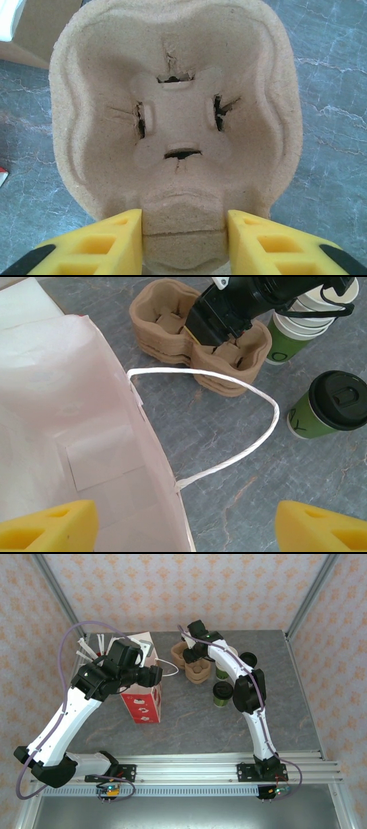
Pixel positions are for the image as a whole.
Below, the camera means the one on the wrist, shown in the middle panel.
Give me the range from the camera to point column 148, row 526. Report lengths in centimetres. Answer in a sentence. In this image, the depth of point column 148, row 526 is roughly 38.8cm.
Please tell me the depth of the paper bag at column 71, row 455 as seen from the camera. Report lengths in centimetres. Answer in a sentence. Along the camera's viewing axis, the paper bag at column 71, row 455 is 41.3cm out.
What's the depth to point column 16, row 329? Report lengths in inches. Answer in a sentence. The distance between the lens and point column 16, row 329 is 7.5in.
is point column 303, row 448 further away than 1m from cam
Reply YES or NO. NO.
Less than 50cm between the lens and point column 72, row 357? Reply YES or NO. YES.
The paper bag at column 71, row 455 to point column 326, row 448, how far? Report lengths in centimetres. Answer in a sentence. From the paper bag at column 71, row 455 to point column 326, row 448 it is 42.5cm.
